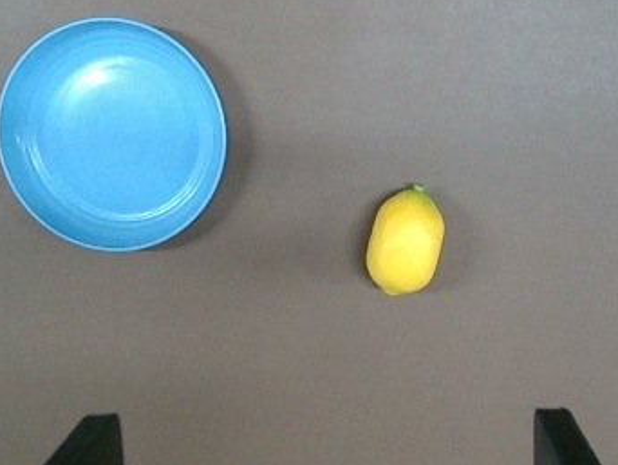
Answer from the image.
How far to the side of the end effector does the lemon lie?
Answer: 3.7 cm right, approximately.
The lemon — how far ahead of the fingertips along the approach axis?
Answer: About 38.7 cm.
